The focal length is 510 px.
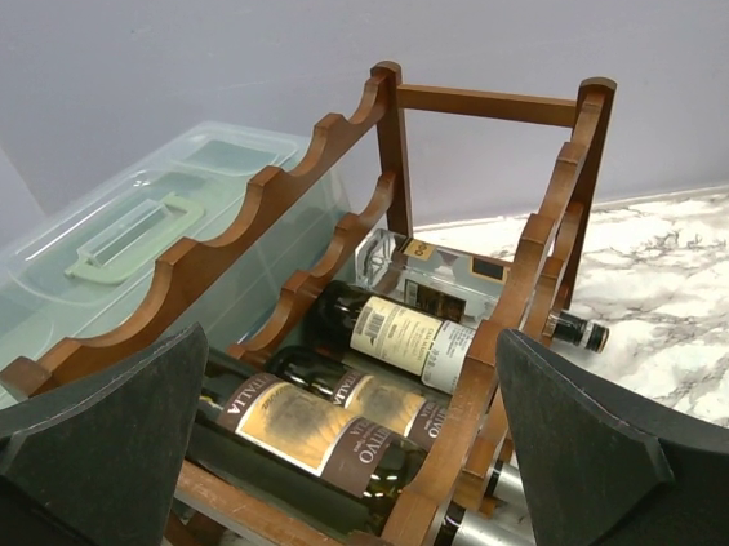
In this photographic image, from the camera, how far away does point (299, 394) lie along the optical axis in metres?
0.329

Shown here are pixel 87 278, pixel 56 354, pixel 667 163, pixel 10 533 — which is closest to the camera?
pixel 10 533

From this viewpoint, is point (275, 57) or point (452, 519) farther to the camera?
point (275, 57)

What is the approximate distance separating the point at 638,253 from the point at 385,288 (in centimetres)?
34.4

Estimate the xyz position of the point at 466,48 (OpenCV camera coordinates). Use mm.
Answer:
(121, -266, 595)

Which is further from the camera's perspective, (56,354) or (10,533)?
(56,354)

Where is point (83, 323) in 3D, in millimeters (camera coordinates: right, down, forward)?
(-202, 36, 363)

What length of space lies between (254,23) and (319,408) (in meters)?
0.446

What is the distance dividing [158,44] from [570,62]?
48.8 centimetres

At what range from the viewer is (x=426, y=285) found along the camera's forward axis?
21.90 inches

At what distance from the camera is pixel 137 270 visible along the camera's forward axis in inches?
15.77

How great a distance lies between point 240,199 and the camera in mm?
453

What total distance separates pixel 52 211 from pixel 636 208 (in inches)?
32.26

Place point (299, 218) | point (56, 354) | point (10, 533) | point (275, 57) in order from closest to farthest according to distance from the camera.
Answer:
point (10, 533)
point (56, 354)
point (299, 218)
point (275, 57)

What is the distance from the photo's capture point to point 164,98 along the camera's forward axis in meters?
0.607

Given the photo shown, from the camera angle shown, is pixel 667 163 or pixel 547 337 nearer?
pixel 547 337

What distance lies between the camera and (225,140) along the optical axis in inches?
21.59

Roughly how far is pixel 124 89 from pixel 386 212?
0.342 m

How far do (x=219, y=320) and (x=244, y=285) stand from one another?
36 millimetres

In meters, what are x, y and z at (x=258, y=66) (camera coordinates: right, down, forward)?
(-0.124, -0.241, 0.592)

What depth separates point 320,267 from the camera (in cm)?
50.2

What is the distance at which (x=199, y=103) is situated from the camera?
24.20 inches

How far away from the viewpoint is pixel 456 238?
0.722 metres
